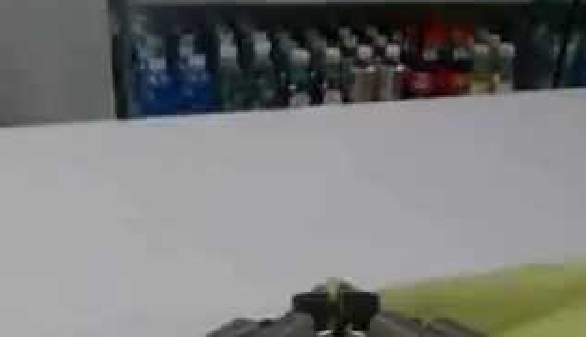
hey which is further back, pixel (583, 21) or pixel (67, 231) That would be pixel (583, 21).
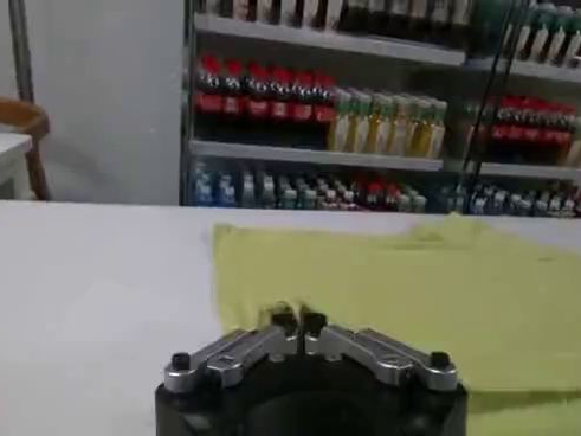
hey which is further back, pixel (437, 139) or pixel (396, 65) That would be pixel (396, 65).
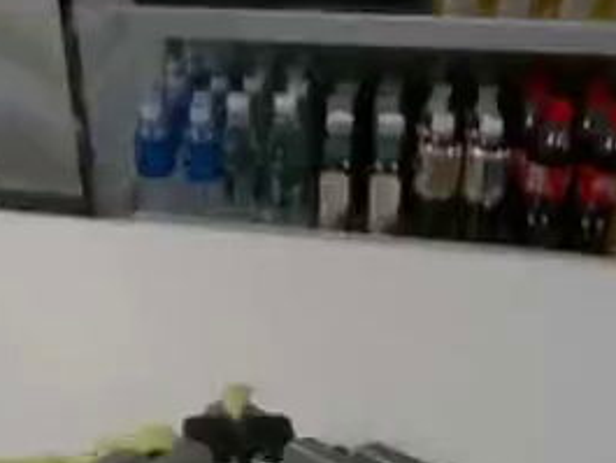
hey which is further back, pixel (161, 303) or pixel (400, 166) That would be pixel (400, 166).
